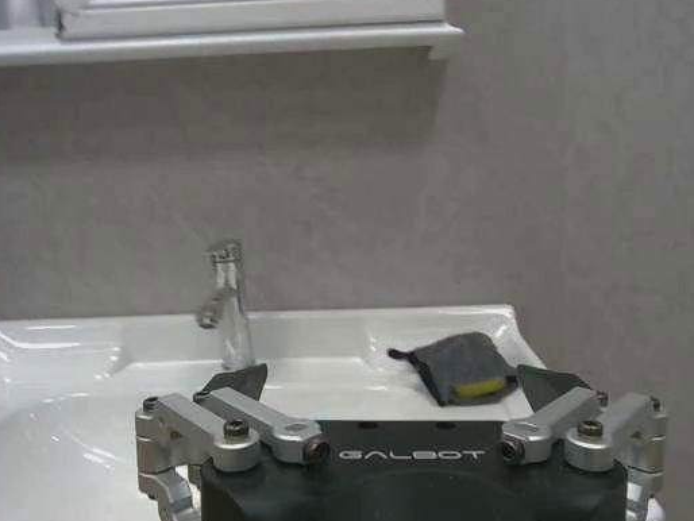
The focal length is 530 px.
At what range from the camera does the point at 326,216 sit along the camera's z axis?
2.597ft

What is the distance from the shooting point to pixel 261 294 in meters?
0.818

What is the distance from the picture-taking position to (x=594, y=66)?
0.733 meters

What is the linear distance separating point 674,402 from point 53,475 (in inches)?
34.73

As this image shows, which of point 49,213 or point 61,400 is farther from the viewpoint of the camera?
point 49,213

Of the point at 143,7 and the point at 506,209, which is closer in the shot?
the point at 143,7

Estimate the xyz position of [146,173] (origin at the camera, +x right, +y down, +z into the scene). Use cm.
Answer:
(-29.9, -13.0, 79.7)

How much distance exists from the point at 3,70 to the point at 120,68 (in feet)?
0.573

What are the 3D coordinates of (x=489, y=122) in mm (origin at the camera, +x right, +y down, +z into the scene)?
(207, -201, 755)

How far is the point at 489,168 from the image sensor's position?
766 millimetres

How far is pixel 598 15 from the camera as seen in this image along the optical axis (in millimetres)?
721

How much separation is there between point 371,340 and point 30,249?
1.787 feet

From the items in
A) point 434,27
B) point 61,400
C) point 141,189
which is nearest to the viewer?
point 434,27

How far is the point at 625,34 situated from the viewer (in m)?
0.723

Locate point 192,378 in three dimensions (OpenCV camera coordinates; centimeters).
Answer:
(-21.9, 16.8, 76.1)

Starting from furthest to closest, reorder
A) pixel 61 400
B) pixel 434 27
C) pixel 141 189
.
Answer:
pixel 141 189, pixel 61 400, pixel 434 27

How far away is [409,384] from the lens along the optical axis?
0.693 meters

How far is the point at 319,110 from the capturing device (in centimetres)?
76.6

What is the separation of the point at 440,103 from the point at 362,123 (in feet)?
0.383

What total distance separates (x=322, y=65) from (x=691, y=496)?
89.1 cm

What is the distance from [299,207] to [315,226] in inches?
1.46

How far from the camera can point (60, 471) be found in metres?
0.659
